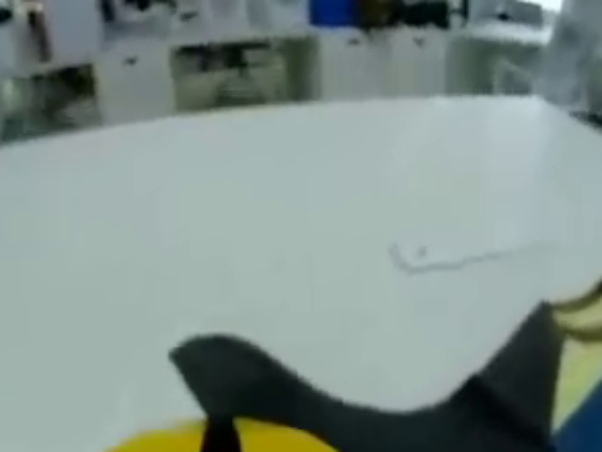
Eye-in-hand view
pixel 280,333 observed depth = 0.39 meters
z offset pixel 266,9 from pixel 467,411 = 1.81 meters
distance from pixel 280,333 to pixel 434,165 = 0.44 meters
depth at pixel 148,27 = 2.48 meters
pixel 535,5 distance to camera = 3.56 meters
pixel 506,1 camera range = 3.62 meters
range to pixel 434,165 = 0.70 meters
